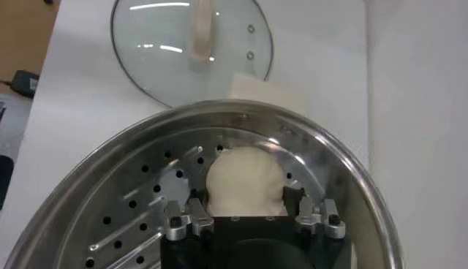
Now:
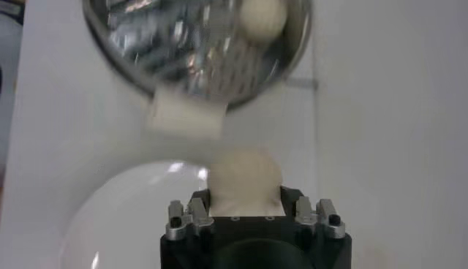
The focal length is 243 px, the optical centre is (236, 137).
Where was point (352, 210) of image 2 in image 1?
out of view
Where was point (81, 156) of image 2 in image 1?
out of view
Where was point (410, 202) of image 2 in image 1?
out of view
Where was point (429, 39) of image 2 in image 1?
out of view
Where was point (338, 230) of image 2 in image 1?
on the gripper
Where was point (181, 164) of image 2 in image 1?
out of view
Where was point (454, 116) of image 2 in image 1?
out of view
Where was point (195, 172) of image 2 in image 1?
out of view
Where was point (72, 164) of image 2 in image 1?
out of view
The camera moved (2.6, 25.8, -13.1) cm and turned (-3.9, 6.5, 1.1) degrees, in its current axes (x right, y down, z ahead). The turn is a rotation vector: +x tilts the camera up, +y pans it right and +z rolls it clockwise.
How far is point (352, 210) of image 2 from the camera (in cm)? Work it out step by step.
Match in image 1: out of view, so can't triangulate
Depth ≈ 46.5 cm
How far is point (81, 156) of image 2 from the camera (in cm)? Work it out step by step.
Match in image 1: out of view, so can't triangulate
Depth ≈ 41.6 cm
